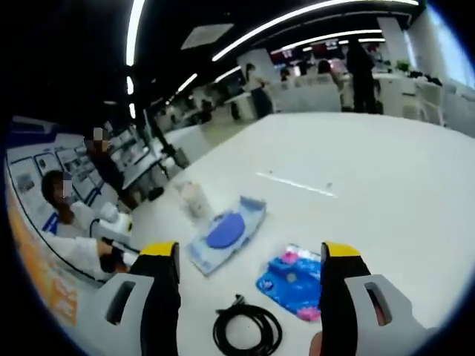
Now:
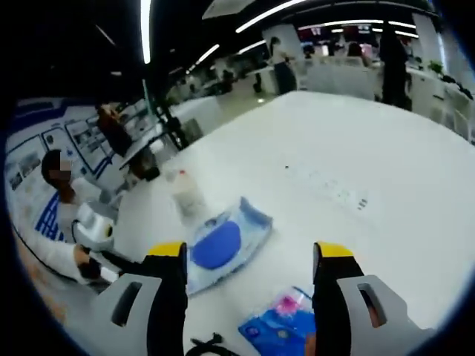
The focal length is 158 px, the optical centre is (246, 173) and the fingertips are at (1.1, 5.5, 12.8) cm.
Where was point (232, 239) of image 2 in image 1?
[237, 225]
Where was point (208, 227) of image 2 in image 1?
[217, 221]
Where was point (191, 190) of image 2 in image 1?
[199, 195]
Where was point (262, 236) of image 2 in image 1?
[259, 217]
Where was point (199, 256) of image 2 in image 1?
[213, 241]
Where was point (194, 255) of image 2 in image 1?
[207, 242]
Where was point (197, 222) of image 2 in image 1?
[205, 220]
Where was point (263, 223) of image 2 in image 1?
[259, 209]
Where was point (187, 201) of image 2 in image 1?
[197, 204]
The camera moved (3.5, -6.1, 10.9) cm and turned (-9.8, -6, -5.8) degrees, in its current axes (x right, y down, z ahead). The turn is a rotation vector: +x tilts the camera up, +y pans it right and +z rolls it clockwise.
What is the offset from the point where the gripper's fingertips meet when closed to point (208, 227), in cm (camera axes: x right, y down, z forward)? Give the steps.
In image 1: (217, 221)
Lens distortion: small
Corrected for the turn = (217, 221) rotated by (9.8, 6, 5.8) degrees = (231, 190)
Parallax in y = 190 − 227 = -37 px
Pixels from centre = 190 − 173 = 17 px
Depth = (focal length × move down − pixels from centre × move ahead) / parallax = (158 × (-6.1) − 17 × 10.9) / (-37) = (-963.8 − 185.3) / (-37) = -1149.1 / (-37) = 31.1 cm
Right of the camera ≈ -7.9 cm
Down from the camera ≈ 11.3 cm
From the fingertips = (right, down, depth) − fingertips = (-7.9, 11.3, 31.1) − (1.1, 5.5, 12.8) = (-9.0, 5.8, 18.3) cm
Between the fingers? no
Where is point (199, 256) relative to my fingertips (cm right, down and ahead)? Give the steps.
In image 1: (213, 241)
Lens distortion: too large to triangulate
Depth ≈ 24.8 cm
Right of the camera ≈ -8.5 cm
Down from the camera ≈ 15.2 cm
From the fingertips = (right, down, depth) − fingertips = (-8.5, 15.2, 24.8) − (1.1, 5.5, 12.8) = (-9.6, 9.7, 12.0) cm
Between the fingers? no
